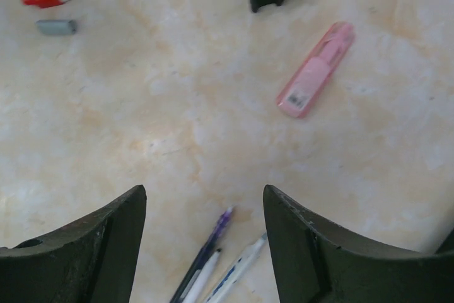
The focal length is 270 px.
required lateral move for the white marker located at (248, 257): Right.
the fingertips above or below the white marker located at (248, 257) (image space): Above.
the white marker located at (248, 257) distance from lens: 234 millimetres.
